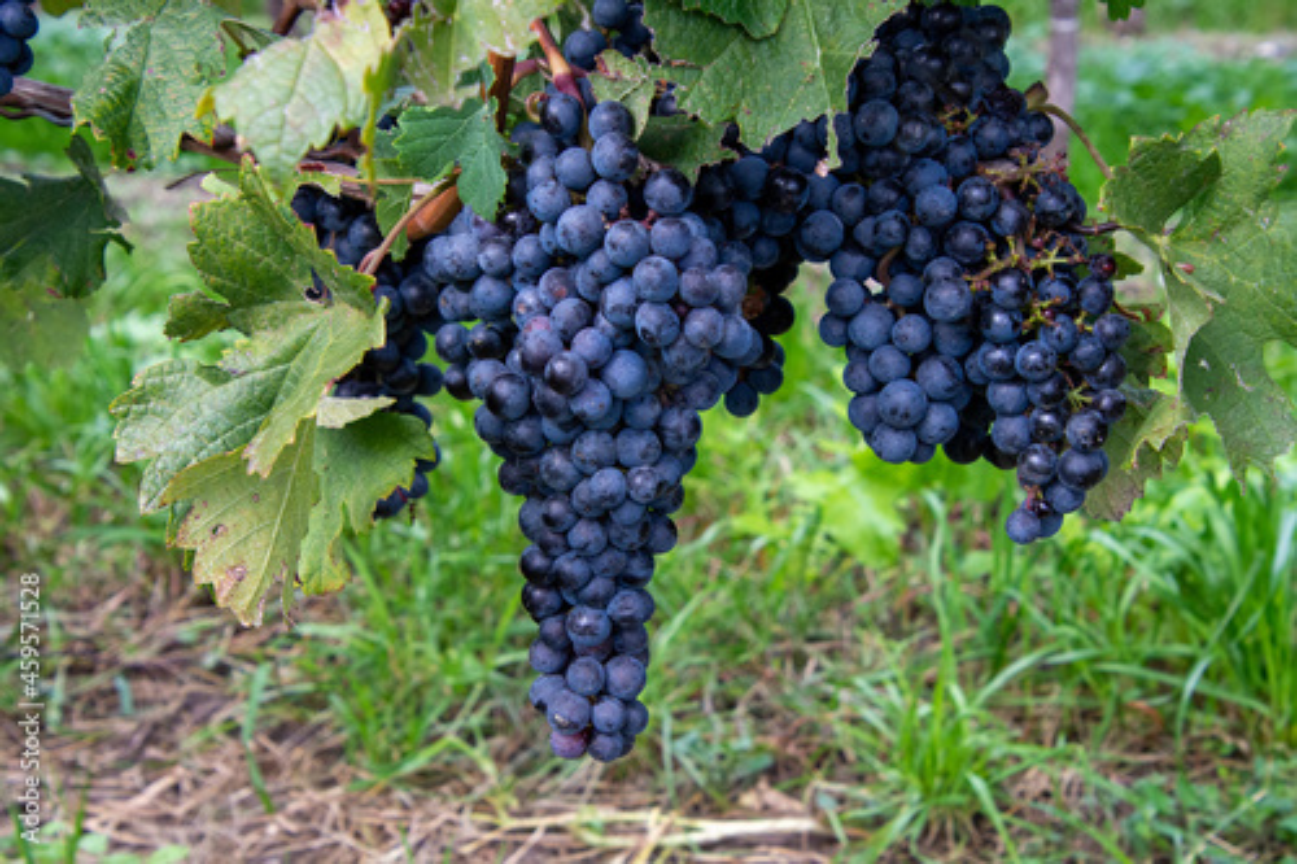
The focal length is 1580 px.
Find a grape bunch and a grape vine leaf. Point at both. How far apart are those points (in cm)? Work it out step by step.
Grape bunch: at (605, 377), depth: about 44.9 cm
Grape vine leaf: at (268, 354), depth: about 48.2 cm
Difference across the image: about 10.4 cm
Depth difference = 48.2 - 44.9 = 3.3 cm
Straight-line distance = sqrt(difference across the image^2 + depth difference^2) = sqrt(10.4^2 + 3.3^2) = 10.9 cm
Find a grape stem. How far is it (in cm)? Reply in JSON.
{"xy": [400, 227], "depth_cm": 48.3}
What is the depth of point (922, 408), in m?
0.489
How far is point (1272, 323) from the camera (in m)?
0.493
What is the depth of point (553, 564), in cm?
49.2
